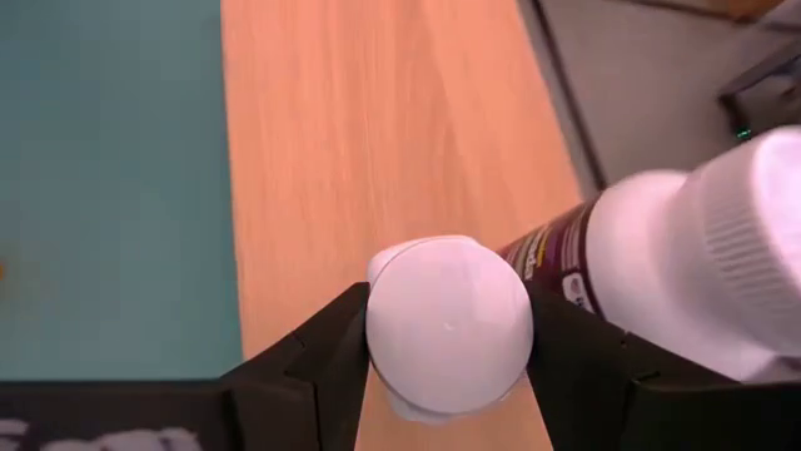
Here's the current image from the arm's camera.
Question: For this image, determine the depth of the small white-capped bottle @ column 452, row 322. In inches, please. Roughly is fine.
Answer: 4 in.

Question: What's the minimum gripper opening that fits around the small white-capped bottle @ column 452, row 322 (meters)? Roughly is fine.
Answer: 0.04 m.

